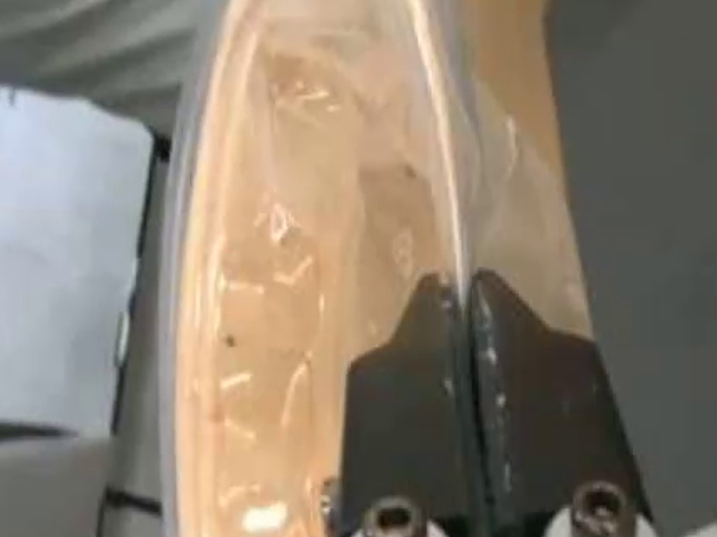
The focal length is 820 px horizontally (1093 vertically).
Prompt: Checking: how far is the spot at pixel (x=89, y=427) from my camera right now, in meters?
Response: 2.503 meters

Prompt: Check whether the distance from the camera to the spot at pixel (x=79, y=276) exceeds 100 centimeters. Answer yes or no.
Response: Yes

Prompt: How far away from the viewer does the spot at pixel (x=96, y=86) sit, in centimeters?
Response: 120.4 centimeters

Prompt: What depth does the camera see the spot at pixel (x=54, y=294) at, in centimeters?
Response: 257.2 centimeters

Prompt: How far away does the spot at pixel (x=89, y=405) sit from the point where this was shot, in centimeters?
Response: 252.1 centimeters

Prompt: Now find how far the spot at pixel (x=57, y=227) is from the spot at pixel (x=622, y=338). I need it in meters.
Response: 2.407 meters

